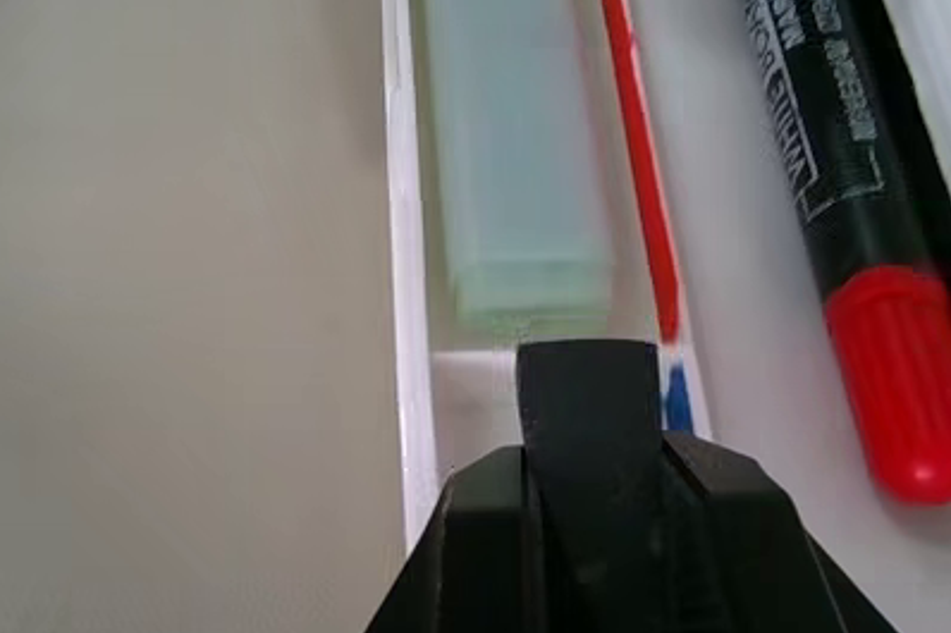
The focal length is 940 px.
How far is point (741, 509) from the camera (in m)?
0.078
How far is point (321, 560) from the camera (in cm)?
14.2
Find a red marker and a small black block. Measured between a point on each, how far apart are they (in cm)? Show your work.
Red marker: pixel (856, 175), depth ≈ 15.0 cm
Small black block: pixel (593, 404), depth ≈ 9.4 cm
Difference across the image ≈ 5.9 cm
Depth difference = 15.0 − 9.4 = 5.6 cm
Total distance = √(difference across the image² + depth difference²) = √(5.9² + 5.6²) = 8.1 cm
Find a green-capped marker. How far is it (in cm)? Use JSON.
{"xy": [510, 82], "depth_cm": 15.3}
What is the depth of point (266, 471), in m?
0.148
